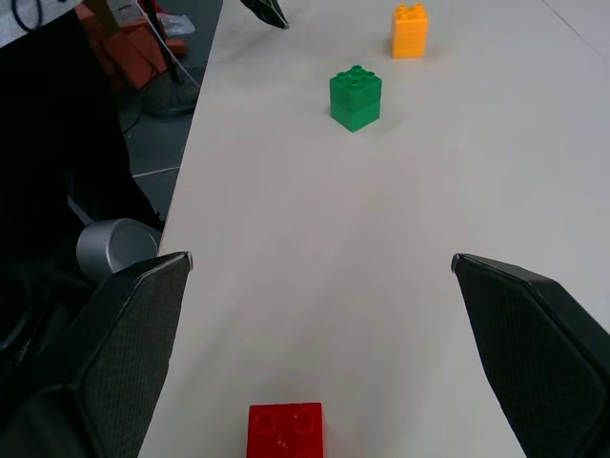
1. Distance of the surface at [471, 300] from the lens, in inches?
3.6
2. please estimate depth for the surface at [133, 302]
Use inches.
2.7
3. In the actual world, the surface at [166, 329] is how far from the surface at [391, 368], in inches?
5.5
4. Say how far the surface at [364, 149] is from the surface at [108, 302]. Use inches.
10.4
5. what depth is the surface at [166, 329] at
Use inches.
3.3
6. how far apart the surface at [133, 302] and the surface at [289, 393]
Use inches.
5.5
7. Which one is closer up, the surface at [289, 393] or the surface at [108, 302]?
surface at [108, 302]
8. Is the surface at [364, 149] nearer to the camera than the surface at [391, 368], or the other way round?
surface at [391, 368]
